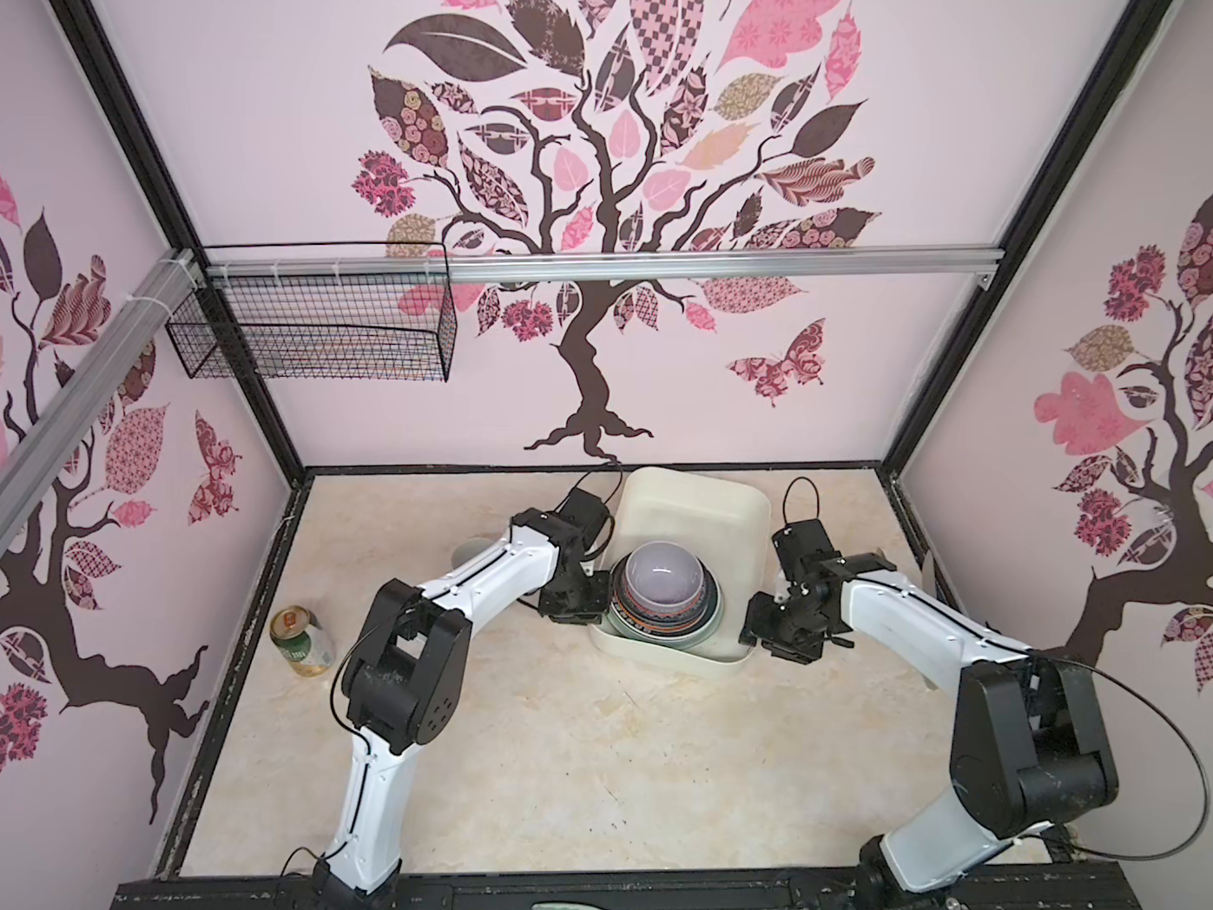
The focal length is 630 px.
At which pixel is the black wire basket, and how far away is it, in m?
(268, 310), 0.953 m
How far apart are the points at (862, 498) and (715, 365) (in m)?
0.386
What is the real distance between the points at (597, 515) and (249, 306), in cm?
61.9
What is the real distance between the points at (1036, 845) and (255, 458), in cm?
132.3
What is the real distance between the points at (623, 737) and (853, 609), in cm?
39.7
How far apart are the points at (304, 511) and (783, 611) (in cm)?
86.4
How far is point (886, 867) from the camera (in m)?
0.660
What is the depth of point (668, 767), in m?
0.875
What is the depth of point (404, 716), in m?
0.548
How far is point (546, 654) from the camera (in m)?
0.987
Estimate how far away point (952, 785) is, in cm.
51.7
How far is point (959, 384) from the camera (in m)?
1.084
